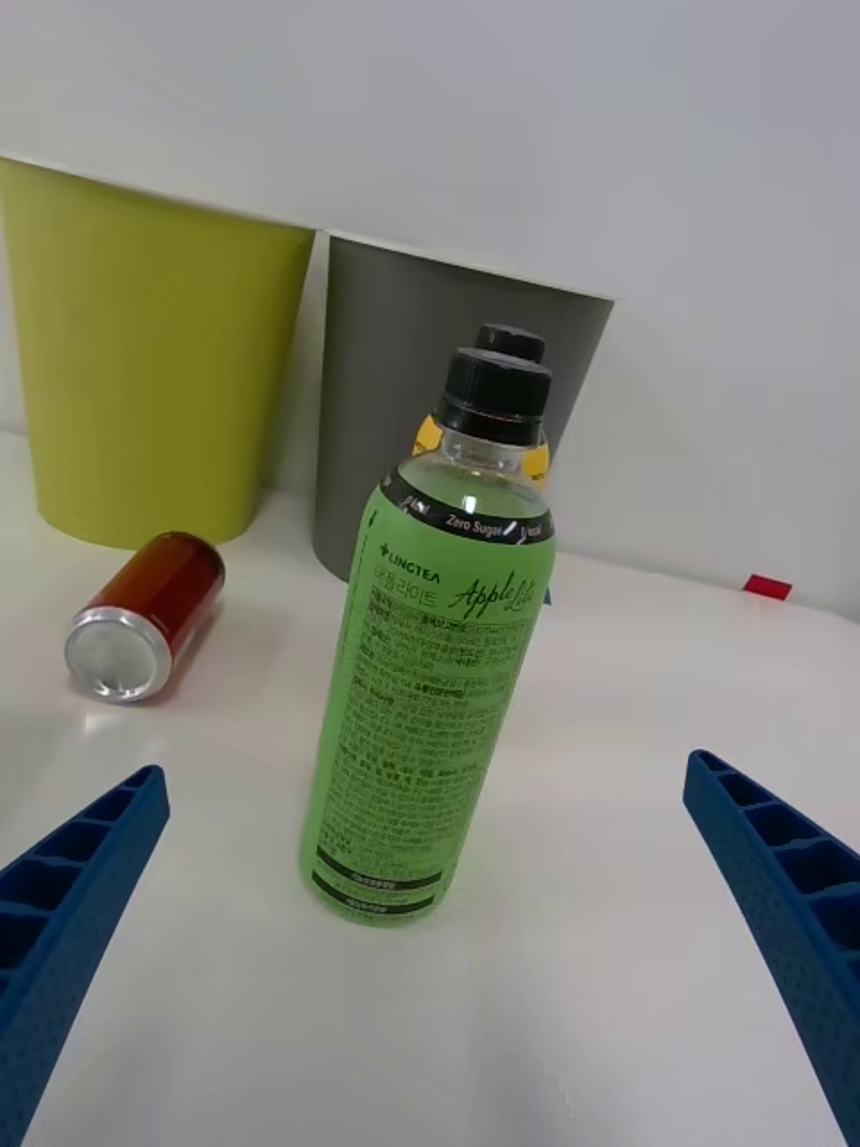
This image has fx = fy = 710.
- Estimate the green-labelled plastic bottle at column 445, row 662's real width, not how big it looks in the image. Answer in m. Roughly is fine.
- 0.06 m
- Length of the green-labelled plastic bottle at column 445, row 662? Answer in m. Roughly is fine.
- 0.24 m
